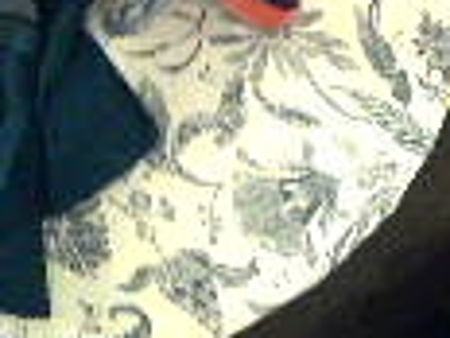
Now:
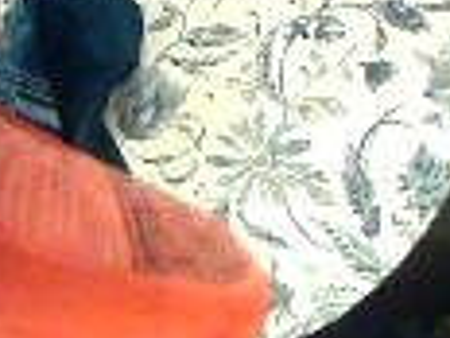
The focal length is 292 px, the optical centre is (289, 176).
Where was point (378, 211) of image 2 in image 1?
[404, 75]
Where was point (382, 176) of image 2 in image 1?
[398, 41]
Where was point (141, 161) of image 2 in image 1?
[131, 56]
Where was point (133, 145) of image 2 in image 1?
[121, 42]
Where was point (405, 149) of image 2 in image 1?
[411, 17]
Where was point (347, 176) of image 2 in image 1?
[365, 42]
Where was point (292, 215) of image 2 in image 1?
[317, 85]
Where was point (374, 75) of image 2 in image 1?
out of view
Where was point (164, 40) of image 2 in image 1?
out of view
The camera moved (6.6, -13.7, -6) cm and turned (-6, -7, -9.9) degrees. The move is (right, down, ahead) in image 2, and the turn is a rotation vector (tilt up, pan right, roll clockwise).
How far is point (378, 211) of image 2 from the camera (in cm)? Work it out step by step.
Match in image 1: (404, 75)
Lens distortion: too large to triangulate
Depth ≈ 29.6 cm
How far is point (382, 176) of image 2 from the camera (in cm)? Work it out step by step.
Match in image 1: (398, 41)
Lens distortion: too large to triangulate
Depth ≈ 29.3 cm
